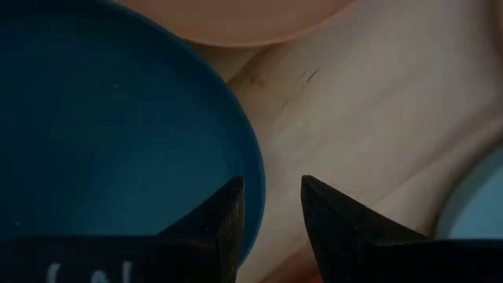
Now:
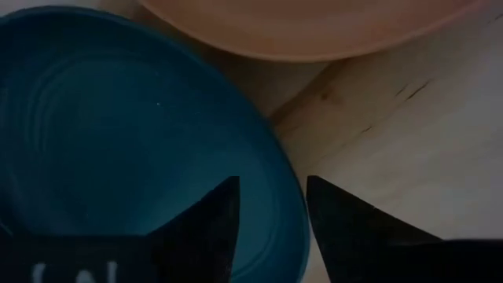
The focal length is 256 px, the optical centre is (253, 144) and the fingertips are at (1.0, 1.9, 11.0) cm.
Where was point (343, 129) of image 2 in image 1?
[267, 105]
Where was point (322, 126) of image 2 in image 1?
[252, 104]
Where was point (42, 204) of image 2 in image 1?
out of view
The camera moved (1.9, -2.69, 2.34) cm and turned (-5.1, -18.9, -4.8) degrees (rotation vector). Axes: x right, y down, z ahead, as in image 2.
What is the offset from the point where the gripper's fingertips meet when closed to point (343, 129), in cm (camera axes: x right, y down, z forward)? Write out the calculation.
Match in image 1: (267, 105)
Lens distortion: small
Without the rotation = (267, 105) rotated by (5.1, 18.9, 4.8) degrees = (362, 82)
Shift in y = 82 - 129 = -47 px
Pixels from centre = 82 - 144 = -62 px
Depth = (focal length * move down - pixels from centre * move ahead) / shift = (256 * (-2.69) - (-62) * 2.34) / (-47) = (-688.64 - (-145.08)) / (-47) = -543.56 / (-47) = 11.6 cm
Right of the camera = (x - centre x) * depth / focal length = (343 - 253) * 11.6 / 256 = 4.1 cm
Down from the camera = (y - centre y) * depth / focal length = (129 - 144) * 11.6 / 256 = -0.7 cm
From the fingertips = (right, down, depth) - fingertips = (4.1, -0.7, 11.6) - (1.0, 1.9, 11.0) = (3.1, -2.6, 0.6) cm
Is that point where the fingertips would close? no
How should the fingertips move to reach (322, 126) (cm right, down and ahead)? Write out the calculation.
Match in image 1: (252, 104)
Lens distortion: small
Without the rotation = (252, 104) rotated by (5.1, 18.9, 4.8) degrees = (345, 81)
Shift in y = 81 - 126 = -45 px
Pixels from centre = 81 - 144 = -63 px
Depth = (focal length * move down - pixels from centre * move ahead) / shift = (256 * (-2.69) - (-63) * 2.34) / (-45) = (-688.64 - (-147.42)) / (-45) = -541.22 / (-45) = 12.0 cm
Right of the camera = (x - centre x) * depth / focal length = (322 - 253) * 12.0 / 256 = 3.2 cm
Down from the camera = (y - centre y) * depth / focal length = (126 - 144) * 12.0 / 256 = -0.8 cm
From the fingertips = (right, down, depth) - fingertips = (3.2, -0.8, 12.0) - (1.0, 1.9, 11.0) = (2.2, -2.7, 1.0) cm
Is that point where the fingertips would close? no
